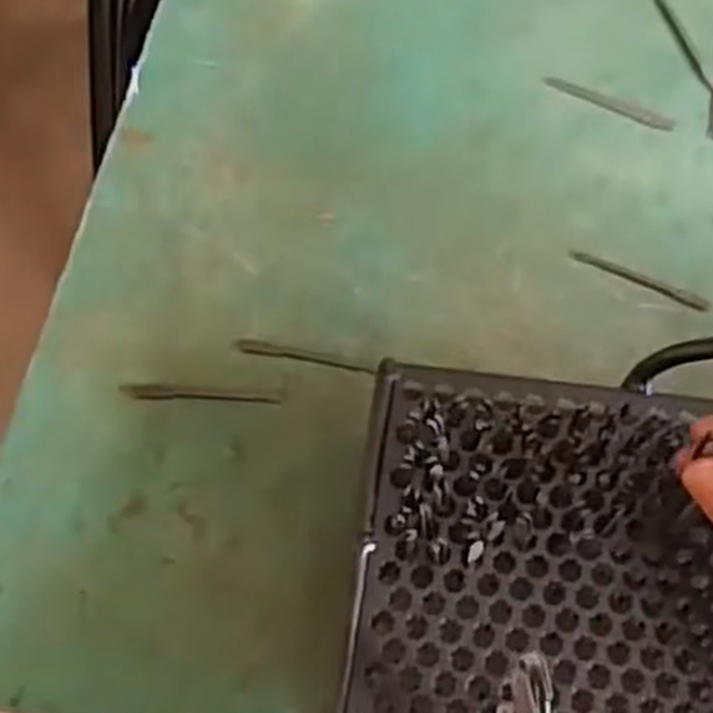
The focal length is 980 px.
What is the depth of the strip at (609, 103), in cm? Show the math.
Edge pixels: (546, 77), (674, 128)
Real size ≈ 7.0 cm
Size in the image = √((674 - 546)² + (128 - 77)²) = 138 px
Depth = focal length · real size / size in the image = 980 · 7.0 / 138 = 49.7 cm
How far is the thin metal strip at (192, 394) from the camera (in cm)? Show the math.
Edge pixels: (123, 391), (275, 396)
Real size ≈ 6.8 cm
Size in the image = √((275 - 123)² + (396 - 391)²) = 152 px
Depth = focal length · real size / size in the image = 980 · 6.8 / 152 = 43.8 cm
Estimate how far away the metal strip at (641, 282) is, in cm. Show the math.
Edge pixels: (571, 254), (709, 308)
Real size ≈ 7.0 cm
Size in the image = √((709 - 571)² + (308 - 254)²) = 148 px
Depth = focal length · real size / size in the image = 980 · 7.0 / 148 = 46.4 cm
